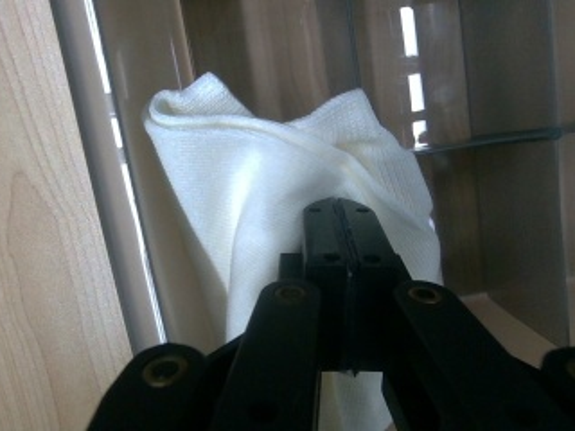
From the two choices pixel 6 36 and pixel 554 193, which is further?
pixel 554 193

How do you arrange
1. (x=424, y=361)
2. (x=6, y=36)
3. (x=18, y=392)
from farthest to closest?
(x=18, y=392), (x=6, y=36), (x=424, y=361)

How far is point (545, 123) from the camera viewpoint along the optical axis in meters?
0.168

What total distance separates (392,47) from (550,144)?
3.28 inches

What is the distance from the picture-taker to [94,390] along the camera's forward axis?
174 mm

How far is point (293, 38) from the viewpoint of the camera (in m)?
0.158

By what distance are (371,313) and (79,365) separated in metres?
0.149

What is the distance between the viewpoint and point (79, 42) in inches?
6.00

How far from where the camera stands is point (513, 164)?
0.169 meters

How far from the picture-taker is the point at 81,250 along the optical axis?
165mm

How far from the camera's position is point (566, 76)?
6.56 inches

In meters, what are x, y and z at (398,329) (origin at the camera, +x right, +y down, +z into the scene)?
(0.020, 0.021, 0.071)

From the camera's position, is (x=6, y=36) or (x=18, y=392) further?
(x=18, y=392)

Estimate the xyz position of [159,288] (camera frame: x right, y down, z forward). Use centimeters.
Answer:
(-5.5, 3.1, 16.9)

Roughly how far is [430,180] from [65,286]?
163 millimetres

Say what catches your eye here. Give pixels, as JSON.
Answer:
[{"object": "cloth", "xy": [248, 180]}]

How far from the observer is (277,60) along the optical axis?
0.520ft

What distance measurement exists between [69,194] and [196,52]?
0.078 m
